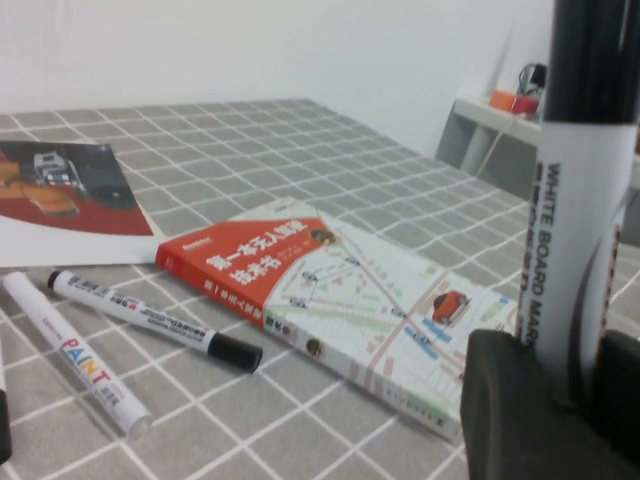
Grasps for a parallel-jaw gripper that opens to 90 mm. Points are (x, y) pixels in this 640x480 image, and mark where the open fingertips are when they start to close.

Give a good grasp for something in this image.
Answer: [[131, 348], [172, 307]]

